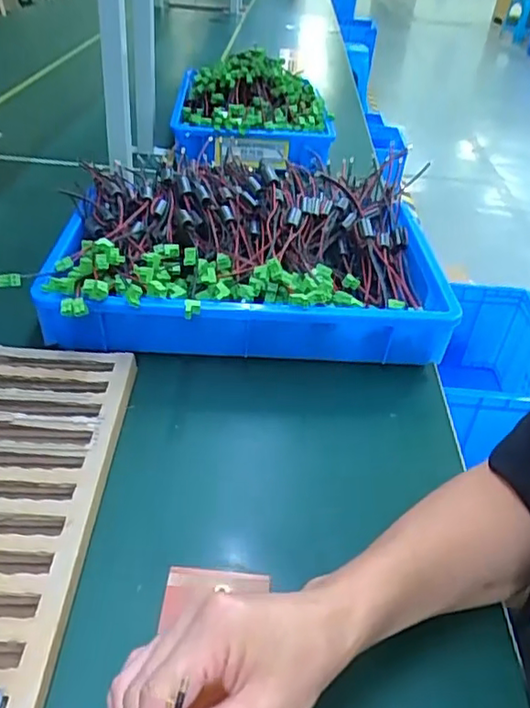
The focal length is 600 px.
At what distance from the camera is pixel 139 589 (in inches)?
17.06

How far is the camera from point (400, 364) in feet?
2.12

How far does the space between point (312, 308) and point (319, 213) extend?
0.18 meters

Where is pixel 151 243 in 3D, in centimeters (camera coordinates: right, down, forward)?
(-12.4, -12.1, 65.5)

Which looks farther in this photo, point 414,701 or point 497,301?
point 497,301

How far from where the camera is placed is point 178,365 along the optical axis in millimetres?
626

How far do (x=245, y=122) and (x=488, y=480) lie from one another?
72.3 cm

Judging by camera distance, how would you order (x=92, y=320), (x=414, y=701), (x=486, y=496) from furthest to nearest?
1. (x=92, y=320)
2. (x=486, y=496)
3. (x=414, y=701)

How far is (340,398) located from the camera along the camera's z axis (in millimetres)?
611

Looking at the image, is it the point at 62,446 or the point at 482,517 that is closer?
the point at 482,517

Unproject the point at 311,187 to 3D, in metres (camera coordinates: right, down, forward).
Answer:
(0.062, -0.222, 0.801)

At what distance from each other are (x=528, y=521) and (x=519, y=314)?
976mm

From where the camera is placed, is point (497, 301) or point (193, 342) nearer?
point (193, 342)

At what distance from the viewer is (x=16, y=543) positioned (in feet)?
1.40

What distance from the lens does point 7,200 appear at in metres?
0.93

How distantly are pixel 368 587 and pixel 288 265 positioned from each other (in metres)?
0.39

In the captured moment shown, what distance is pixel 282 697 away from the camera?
0.30 metres

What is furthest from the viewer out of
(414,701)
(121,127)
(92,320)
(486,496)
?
(121,127)

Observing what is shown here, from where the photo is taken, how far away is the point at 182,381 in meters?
0.61

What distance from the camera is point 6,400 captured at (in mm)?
537

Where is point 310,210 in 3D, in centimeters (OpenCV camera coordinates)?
(5.5, -17.2, 71.9)

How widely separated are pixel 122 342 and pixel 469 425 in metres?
0.70
